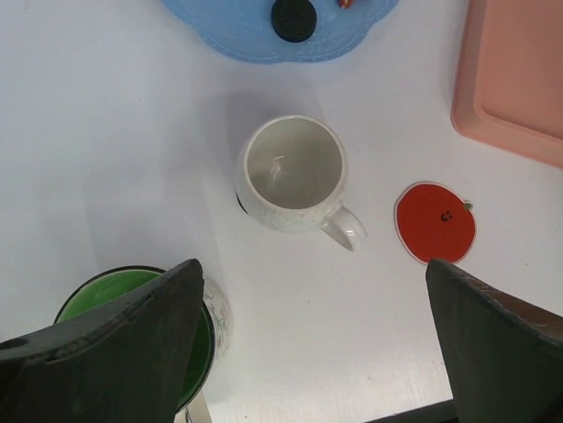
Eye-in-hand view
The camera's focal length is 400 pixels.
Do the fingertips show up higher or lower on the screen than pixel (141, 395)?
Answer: The fingertips are higher in the image.
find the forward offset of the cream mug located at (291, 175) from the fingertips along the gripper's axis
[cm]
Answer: 19.6 cm.
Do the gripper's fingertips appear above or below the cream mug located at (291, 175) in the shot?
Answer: The gripper's fingertips appear below the cream mug located at (291, 175) in the shot.
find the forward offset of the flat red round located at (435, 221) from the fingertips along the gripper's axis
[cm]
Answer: 17.3 cm.
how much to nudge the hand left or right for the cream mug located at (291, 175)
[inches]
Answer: Should be 1.0 in to the left.
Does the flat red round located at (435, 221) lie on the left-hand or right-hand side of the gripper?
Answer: Easy: right.
